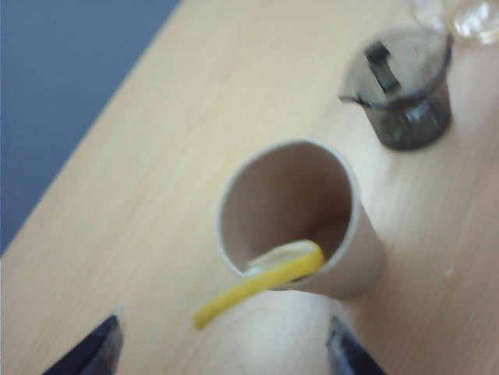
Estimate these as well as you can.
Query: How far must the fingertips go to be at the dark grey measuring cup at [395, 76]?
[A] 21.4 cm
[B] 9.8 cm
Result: A
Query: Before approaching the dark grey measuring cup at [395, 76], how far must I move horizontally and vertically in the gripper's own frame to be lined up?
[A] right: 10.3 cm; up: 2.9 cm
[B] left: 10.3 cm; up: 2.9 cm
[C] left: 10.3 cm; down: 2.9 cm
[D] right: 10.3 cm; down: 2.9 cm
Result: A
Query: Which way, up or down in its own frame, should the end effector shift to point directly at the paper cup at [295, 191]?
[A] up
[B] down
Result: B
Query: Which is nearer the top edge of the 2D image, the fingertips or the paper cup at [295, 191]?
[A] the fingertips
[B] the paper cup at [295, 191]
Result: B
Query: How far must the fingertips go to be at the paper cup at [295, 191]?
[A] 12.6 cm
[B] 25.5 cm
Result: A
